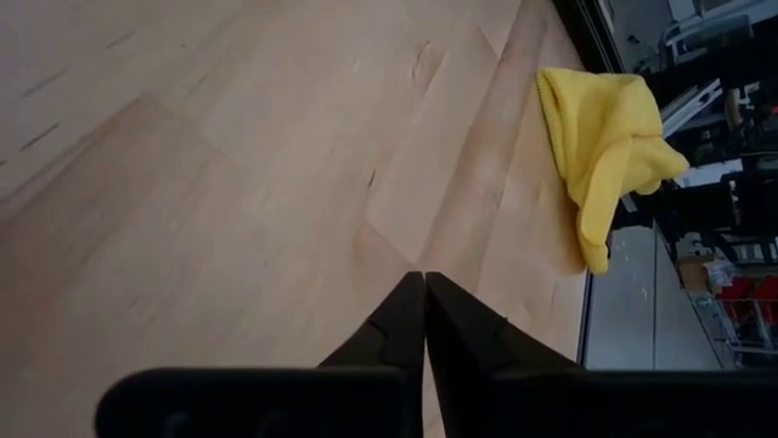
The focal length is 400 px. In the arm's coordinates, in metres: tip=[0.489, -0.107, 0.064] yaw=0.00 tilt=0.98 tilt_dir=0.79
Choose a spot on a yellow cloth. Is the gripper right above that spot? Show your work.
Yellow cloth: at (614, 157)
Going straight down, the gripper lands at: (299, 305)
Offset right in the picture: about 0.255 m
Offset up in the picture: about 0.131 m
Picture right, in the arm's axes = (cos(yaw), sin(yaw)) = (cos(0.00), sin(0.00)) = (1.000, 0.000)
Picture up, in the arm's axes = (-sin(yaw), cos(yaw)) = (0.000, 1.000)
Move = offset right * picture right + offset up * picture up = 0.255 * (1.000, 0.000) + 0.131 * (0.000, 1.000) = (0.255, 0.131) m
Goal = tip + move = (0.489, -0.107) + (0.255, 0.131) = (0.744, 0.024) m
Length of the move = sqrt(0.255^2 + 0.131^2) = 0.287 m
Lined up (within 0.02 m)? 0.287 >= 0.02, so no
